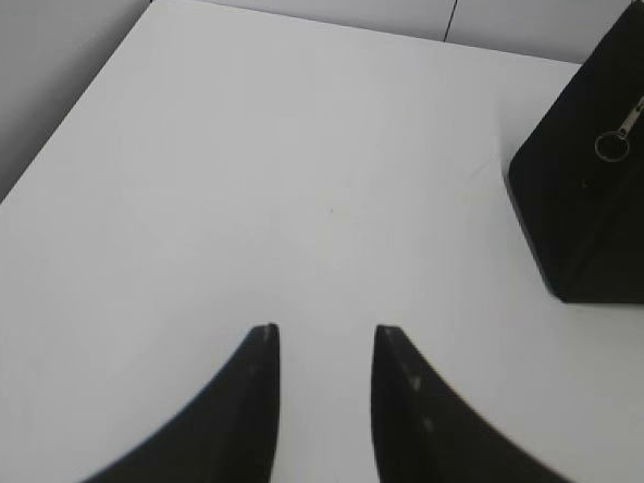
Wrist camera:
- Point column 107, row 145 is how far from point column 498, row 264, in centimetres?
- Approximately 36.4 centimetres.
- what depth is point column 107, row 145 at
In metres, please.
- Close to 0.490 metres.
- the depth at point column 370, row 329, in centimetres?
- That's 39.5 centimetres.
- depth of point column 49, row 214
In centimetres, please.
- It's roughly 42.7 centimetres from the lens.
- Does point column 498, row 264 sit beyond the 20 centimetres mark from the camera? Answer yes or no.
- yes
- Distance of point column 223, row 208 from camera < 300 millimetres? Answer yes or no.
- no
